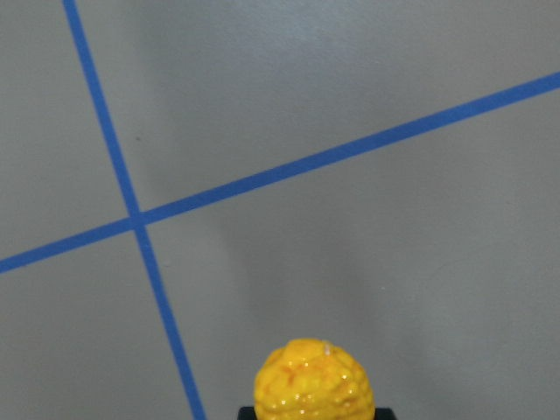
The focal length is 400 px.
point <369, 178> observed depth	278 mm.
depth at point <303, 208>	285 mm.
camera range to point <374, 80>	275 mm.
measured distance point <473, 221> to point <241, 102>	179 mm.
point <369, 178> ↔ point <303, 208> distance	50 mm.
